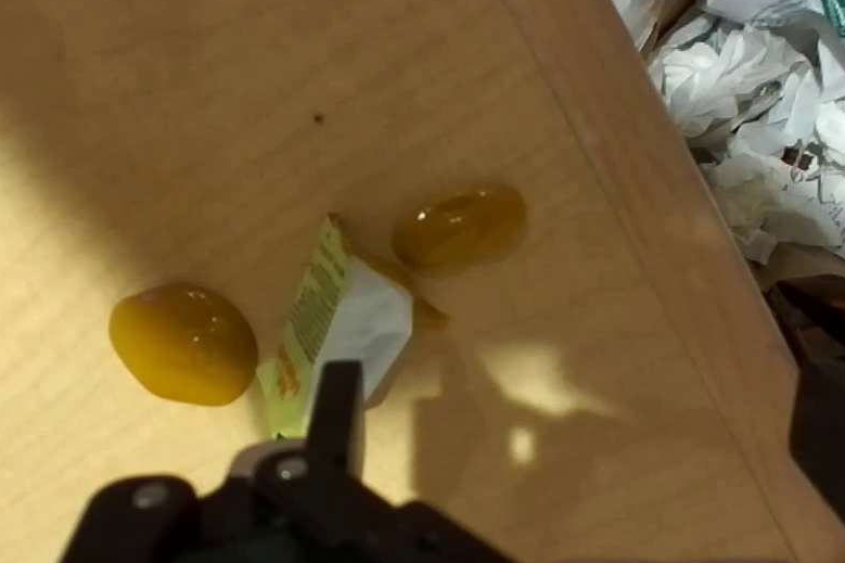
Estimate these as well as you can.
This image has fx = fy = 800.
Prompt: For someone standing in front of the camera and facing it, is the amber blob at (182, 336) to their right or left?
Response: right

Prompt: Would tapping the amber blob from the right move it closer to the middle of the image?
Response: no

